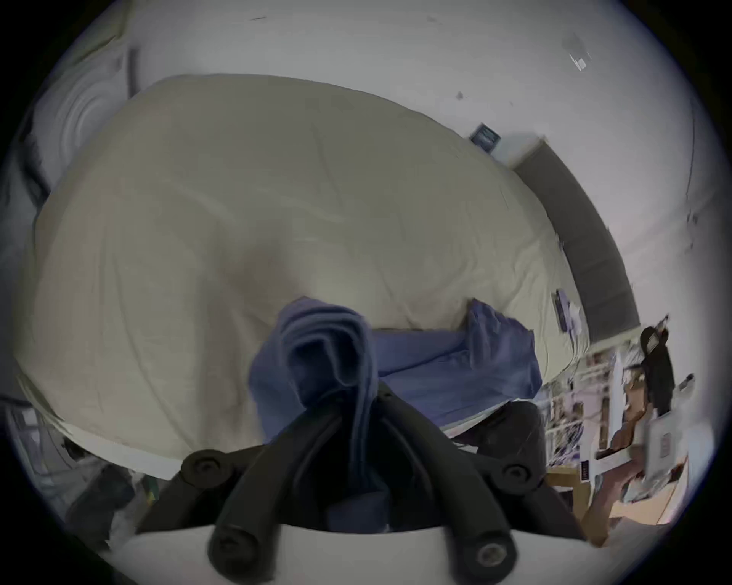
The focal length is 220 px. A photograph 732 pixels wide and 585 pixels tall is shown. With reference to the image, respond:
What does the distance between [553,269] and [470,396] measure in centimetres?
70.7

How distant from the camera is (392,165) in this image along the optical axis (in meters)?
0.435

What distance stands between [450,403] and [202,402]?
0.323m

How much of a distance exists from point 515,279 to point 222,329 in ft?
2.035

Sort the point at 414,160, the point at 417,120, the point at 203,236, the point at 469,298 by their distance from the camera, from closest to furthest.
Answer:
the point at 203,236 → the point at 469,298 → the point at 414,160 → the point at 417,120

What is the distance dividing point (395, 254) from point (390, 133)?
1.445 feet

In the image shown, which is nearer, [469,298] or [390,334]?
[390,334]

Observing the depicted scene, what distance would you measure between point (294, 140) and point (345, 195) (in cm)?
18.3

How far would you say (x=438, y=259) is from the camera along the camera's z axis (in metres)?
0.375

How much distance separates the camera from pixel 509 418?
1.113 ft

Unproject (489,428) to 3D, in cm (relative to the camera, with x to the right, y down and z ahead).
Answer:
(26.8, 29.4, 36.1)

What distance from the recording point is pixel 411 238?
366mm

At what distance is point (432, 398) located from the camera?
0.268 m

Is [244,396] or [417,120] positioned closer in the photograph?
[244,396]

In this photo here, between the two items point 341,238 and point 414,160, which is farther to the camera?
point 414,160

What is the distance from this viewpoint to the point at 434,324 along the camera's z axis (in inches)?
12.70

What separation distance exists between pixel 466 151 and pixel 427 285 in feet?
2.600

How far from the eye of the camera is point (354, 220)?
33.0 cm

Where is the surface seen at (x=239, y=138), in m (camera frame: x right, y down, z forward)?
(-0.251, -0.307, 0.305)

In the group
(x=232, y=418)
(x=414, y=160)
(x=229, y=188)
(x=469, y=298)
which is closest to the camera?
(x=232, y=418)

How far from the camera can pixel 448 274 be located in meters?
0.373

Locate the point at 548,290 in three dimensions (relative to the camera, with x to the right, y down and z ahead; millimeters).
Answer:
(616, -9, 564)

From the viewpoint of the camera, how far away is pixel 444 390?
27.8 centimetres
